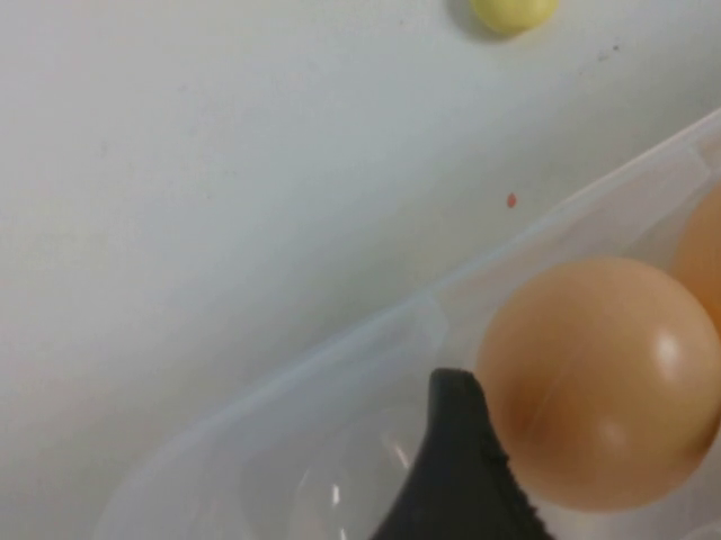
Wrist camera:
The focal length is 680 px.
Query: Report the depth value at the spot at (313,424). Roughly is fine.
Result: 0.16 m
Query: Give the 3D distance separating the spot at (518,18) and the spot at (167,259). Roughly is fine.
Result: 0.11 m
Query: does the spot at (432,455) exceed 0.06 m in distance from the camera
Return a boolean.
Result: true
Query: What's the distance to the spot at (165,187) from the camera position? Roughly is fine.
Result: 0.18 m
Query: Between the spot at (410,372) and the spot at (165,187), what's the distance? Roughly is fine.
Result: 0.08 m
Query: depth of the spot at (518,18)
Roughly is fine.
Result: 0.18 m
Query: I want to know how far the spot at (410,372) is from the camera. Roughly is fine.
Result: 0.16 m
